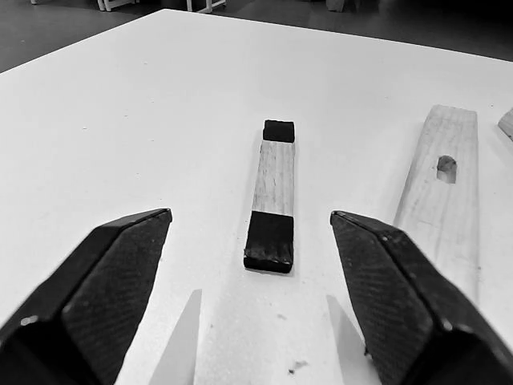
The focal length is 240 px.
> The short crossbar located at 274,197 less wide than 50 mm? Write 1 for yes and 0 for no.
1
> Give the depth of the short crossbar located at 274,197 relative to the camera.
159 mm
